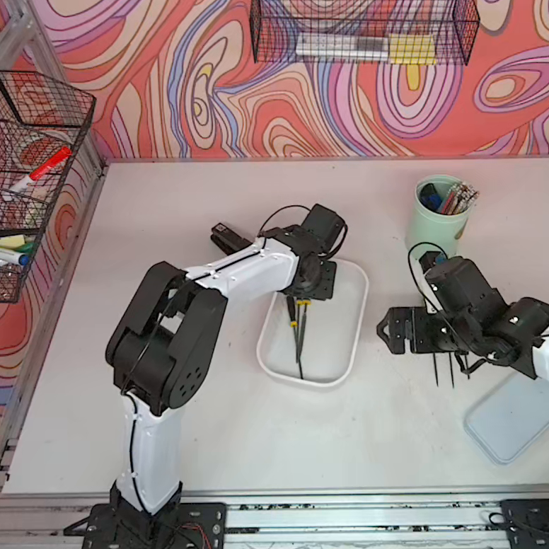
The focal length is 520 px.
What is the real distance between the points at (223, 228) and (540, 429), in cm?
67.3
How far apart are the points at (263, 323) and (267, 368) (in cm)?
8.2
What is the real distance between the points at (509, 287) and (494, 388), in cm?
21.5
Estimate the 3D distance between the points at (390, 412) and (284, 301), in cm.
27.3
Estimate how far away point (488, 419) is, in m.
0.837
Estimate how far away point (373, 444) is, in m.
0.834
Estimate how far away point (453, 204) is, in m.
0.926
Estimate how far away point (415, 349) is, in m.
0.731
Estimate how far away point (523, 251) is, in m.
1.067
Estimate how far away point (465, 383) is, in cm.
89.2
